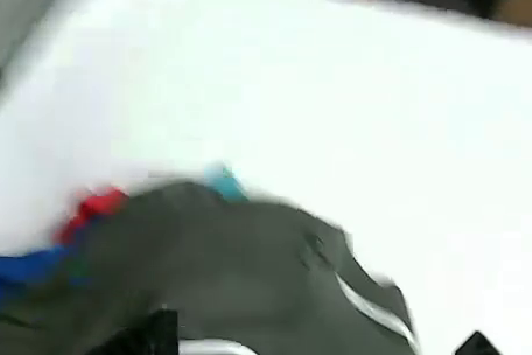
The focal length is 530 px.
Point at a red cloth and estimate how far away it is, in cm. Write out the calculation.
Pixel: (99, 204)
Endpoints: (56, 235), (120, 191)
Span in the image = √((120 − 56)² + (235 − 191)²) = 78 px
Actual span ≈ 5.3 cm
Depth = focal length × actual span / span in the image = 530 × 5.3 / 78 = 36.0 cm
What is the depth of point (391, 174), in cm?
34.0
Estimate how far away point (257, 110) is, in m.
0.37
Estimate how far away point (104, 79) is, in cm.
38.6
